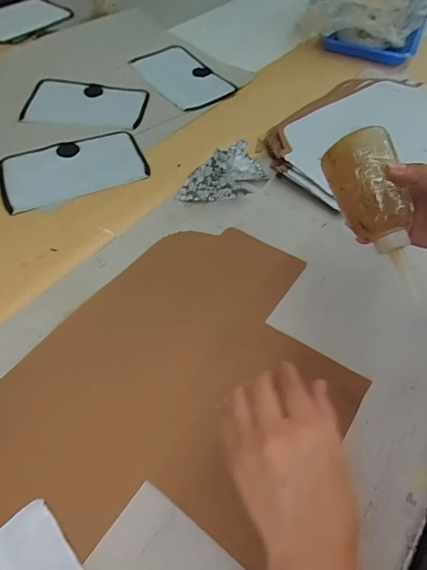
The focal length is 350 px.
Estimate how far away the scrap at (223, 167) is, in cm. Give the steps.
Edge pixels: (176, 198), (246, 149)
Real size ≈ 12.9 cm
Size in the image = √((246 - 176)² + (198 - 149)²) = 85 px
Distance from the camera = focal length · real size / size in the image = 350 · 12.9 / 85 = 53.1 cm
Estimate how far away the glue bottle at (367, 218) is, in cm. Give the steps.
Edge pixels: (351, 132), (414, 297)
Real size ≈ 16.5 cm
Size in the image = √((414 - 351)² + (297 - 132)²) = 177 px
Distance from the camera = focal length · real size / size in the image = 350 · 16.5 / 177 = 32.6 cm
